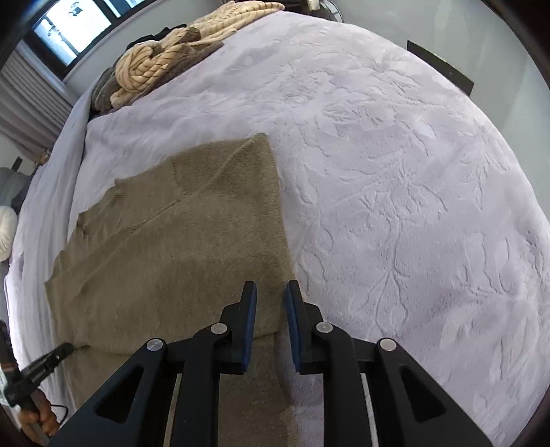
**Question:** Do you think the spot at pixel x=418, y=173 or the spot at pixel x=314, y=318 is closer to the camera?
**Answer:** spot at pixel x=314, y=318

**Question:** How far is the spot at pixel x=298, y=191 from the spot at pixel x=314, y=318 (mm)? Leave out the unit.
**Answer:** 105

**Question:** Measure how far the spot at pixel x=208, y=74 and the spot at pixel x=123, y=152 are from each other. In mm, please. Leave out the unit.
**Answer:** 195

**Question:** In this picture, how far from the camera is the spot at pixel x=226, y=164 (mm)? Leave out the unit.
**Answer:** 188

